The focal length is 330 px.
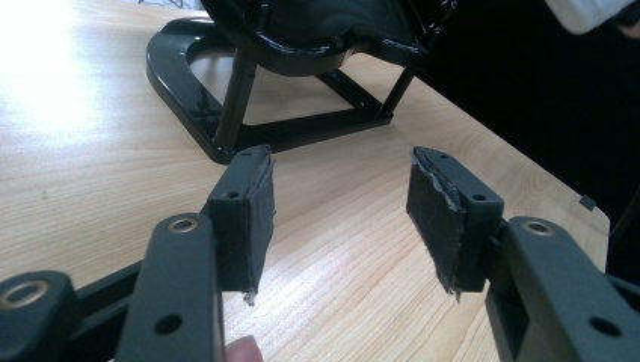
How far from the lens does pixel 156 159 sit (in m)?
0.236

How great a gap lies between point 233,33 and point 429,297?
226mm

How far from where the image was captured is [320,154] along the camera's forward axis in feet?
1.061

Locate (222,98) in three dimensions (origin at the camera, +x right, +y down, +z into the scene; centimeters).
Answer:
(-9.5, -8.1, 32.5)

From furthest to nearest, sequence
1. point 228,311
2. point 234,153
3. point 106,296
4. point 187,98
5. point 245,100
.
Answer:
point 187,98 > point 234,153 > point 245,100 > point 228,311 > point 106,296

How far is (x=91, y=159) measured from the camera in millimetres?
214

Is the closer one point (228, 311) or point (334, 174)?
point (228, 311)

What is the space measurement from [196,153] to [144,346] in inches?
8.93

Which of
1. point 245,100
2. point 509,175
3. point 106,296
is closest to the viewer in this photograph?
point 106,296

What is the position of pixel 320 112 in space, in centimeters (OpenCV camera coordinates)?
(0.3, -8.0, 38.6)

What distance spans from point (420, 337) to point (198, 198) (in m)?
0.175

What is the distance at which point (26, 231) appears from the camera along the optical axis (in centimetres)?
16.7

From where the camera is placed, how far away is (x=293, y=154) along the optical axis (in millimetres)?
306

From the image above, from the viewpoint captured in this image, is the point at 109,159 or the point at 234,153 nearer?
the point at 109,159

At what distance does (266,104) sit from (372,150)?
0.416 ft

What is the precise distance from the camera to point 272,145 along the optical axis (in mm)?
289

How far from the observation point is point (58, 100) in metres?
0.241

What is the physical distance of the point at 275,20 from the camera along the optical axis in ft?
0.728

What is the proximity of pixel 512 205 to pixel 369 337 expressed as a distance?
0.301 m

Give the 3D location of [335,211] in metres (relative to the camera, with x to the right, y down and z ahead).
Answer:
(0.014, 0.026, 0.270)

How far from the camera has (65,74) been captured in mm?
264

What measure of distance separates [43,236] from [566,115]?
0.899 m

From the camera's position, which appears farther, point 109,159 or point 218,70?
point 218,70
